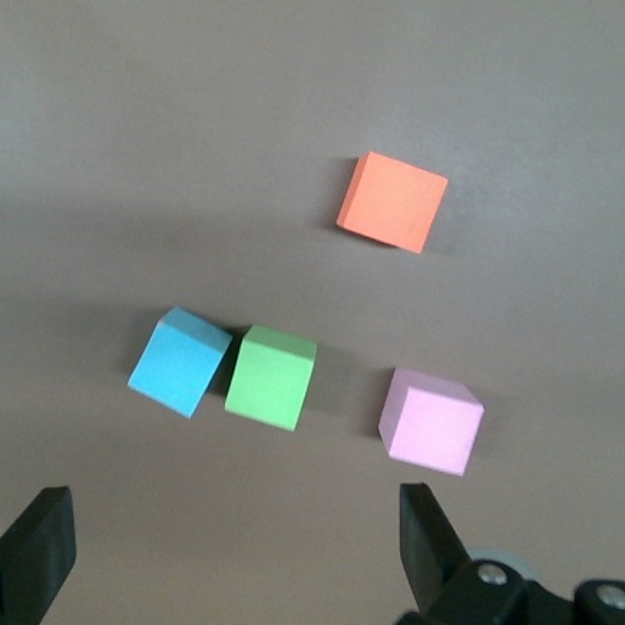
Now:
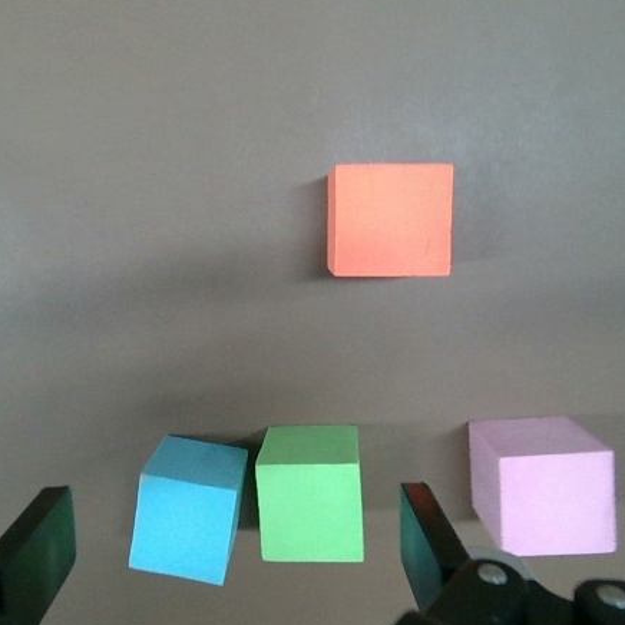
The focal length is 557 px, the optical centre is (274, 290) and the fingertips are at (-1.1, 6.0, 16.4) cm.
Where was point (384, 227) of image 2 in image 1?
[387, 205]
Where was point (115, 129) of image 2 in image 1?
[215, 67]
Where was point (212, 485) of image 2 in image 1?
[206, 344]
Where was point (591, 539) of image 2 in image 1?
[451, 461]
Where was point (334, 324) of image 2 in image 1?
[326, 264]
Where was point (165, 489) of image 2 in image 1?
[172, 335]
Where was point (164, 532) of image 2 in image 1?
[161, 366]
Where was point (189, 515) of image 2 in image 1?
[183, 360]
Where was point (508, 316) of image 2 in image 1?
[448, 299]
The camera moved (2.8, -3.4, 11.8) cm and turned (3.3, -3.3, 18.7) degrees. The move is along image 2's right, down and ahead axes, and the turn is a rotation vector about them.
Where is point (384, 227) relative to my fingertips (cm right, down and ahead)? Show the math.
In image 1: (387, 205)
Lens distortion: small
Corrected for the turn = (387, 205) rotated by (-3.3, 3.3, -18.7) degrees = (391, 199)
Disparity in y = 199 - 227 = -28 px
Pixels from centre = 199 - 290 = -91 px
Depth = (focal length * move down - pixels from centre * move ahead) / disparity = (557 * (-3.4) - (-91) * 11.8) / (-28) = (-1893.8 - (-1073.8)) / (-28) = -820 / (-28) = 29.3 cm
Right of the camera = (x - centre x) * depth / focal length = (384 - 274) * 29.3 / 557 = 5.8 cm
Down from the camera = (y - centre y) * depth / focal length = (227 - 290) * 29.3 / 557 = -3.3 cm
Offset = (right, down, depth) - fingertips = (5.8, -3.3, 29.3) - (-1.1, 6.0, 16.4) = (6.9, -9.3, 12.9) cm
Is that point where the fingertips would close? no
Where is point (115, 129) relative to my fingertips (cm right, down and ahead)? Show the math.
In image 1: (215, 67)
Lens distortion: small
Corrected for the turn = (215, 67) rotated by (-3.3, 3.3, -18.7) degrees = (186, 129)
Disparity in x = 186 - 115 = 71 px
Pixels from centre = 186 - 274 = -88 px
Depth = (focal length * move right - pixels from centre * move ahead) / disparity = (557 * 2.8 - (-88) * 11.8) / 71 = (1559.6 - (-1038.4)) / 71 = 2598 / 71 = 36.6 cm
Right of the camera = (x - centre x) * depth / focal length = (115 - 274) * 36.6 / 557 = -10.4 cm
Down from the camera = (y - centre y) * depth / focal length = (129 - 290) * 36.6 / 557 = -10.6 cm
Offset = (right, down, depth) - fingertips = (-10.4, -10.6, 36.6) - (-1.1, 6.0, 16.4) = (-9.3, -16.6, 20.2) cm
Is that point where the fingertips would close? no
